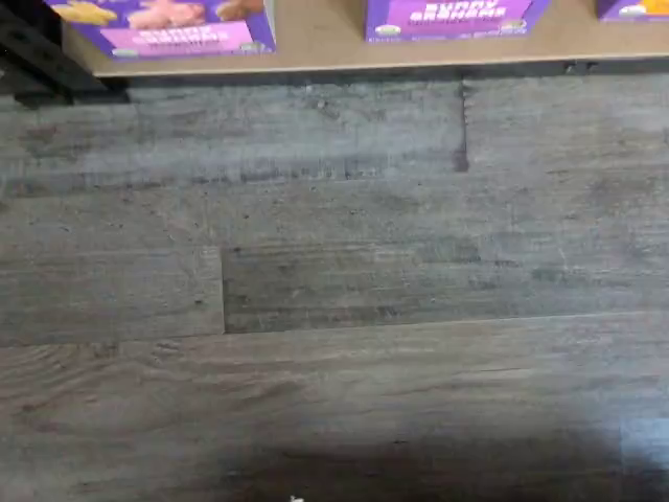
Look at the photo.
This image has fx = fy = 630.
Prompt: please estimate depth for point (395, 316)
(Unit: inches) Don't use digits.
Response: Twenty-four inches

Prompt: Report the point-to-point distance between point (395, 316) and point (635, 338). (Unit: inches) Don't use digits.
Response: Nine inches

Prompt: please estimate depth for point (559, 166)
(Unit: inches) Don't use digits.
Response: Twenty-four inches

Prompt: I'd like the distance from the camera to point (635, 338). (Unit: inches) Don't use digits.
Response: Twenty-three inches

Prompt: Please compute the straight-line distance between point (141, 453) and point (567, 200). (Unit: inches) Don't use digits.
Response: Eighteen inches

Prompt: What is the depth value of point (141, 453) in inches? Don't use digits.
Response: Twenty-four inches

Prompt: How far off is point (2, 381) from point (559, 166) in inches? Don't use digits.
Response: Twenty-two inches

